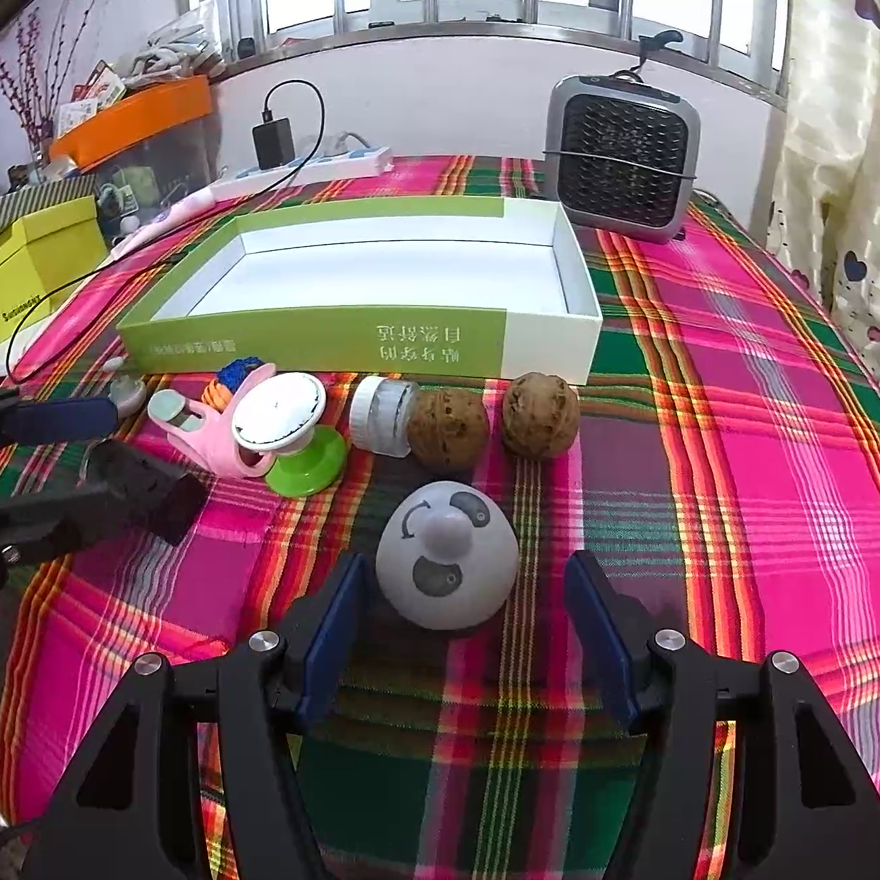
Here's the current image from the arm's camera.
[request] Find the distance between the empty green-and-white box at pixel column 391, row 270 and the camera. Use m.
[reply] 0.236 metres
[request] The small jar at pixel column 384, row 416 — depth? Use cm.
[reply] 13.5 centimetres
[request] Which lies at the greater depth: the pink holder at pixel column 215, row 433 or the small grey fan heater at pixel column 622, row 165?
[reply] the small grey fan heater
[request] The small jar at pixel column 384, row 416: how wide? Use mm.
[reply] 21 millimetres
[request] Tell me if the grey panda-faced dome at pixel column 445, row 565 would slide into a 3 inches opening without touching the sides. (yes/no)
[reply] yes
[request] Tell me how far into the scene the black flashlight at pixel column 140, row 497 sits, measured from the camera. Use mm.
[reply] 115 millimetres
